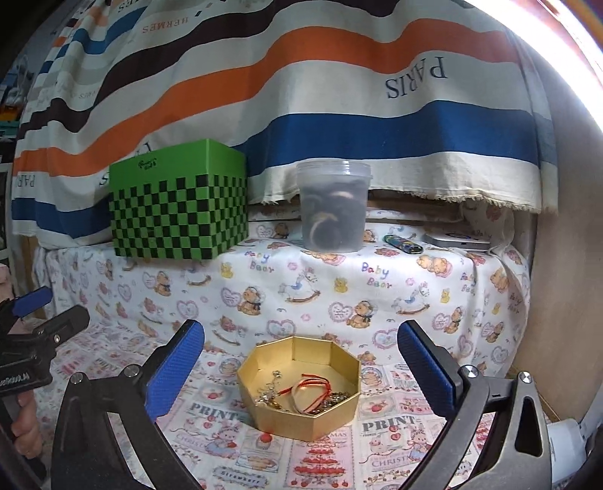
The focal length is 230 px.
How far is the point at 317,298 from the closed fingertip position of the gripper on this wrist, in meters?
0.132

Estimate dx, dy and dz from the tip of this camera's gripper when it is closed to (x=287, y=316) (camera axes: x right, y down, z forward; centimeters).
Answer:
(-1.8, 3.7, 13.6)

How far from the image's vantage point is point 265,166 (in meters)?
0.285

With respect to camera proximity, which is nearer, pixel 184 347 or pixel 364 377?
pixel 184 347

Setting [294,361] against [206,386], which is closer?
[206,386]

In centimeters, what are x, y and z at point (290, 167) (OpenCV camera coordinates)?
(-1.4, -10.8, 27.6)

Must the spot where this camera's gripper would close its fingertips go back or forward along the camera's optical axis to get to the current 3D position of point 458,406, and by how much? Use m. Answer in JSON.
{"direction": "back", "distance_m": 0.083}

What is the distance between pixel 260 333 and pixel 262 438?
5.32 inches

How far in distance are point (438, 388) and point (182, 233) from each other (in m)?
0.259

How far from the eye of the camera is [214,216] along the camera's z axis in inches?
9.33

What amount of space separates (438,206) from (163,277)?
447mm

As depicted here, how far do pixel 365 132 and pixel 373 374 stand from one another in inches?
12.54

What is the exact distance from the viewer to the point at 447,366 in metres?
0.064

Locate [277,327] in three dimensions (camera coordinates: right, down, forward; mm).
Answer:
(-30, 89, 268)

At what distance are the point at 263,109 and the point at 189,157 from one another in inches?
5.78

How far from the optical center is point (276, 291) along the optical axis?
261 millimetres

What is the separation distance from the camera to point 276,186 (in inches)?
11.10

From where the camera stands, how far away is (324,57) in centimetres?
21.7

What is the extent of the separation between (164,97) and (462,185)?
43.3cm

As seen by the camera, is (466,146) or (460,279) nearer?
(466,146)

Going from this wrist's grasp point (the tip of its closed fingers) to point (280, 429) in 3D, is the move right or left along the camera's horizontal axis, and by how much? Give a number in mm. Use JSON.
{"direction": "left", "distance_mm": 20}

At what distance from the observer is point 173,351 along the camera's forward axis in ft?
0.244

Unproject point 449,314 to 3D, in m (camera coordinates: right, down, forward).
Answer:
(0.184, 0.075, 0.240)

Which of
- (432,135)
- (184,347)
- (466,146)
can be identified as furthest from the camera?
(432,135)

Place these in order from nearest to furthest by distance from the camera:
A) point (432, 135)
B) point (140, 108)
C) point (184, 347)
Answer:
point (184, 347) → point (432, 135) → point (140, 108)

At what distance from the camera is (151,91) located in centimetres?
25.4

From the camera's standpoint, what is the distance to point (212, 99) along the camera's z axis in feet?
0.937
